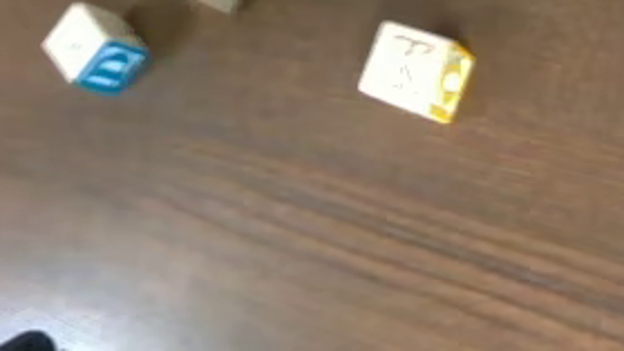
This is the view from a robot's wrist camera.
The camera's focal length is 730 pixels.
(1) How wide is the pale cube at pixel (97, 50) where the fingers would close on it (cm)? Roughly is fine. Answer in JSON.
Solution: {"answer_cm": 5}
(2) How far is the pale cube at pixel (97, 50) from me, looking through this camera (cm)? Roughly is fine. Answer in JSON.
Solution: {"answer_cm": 35}
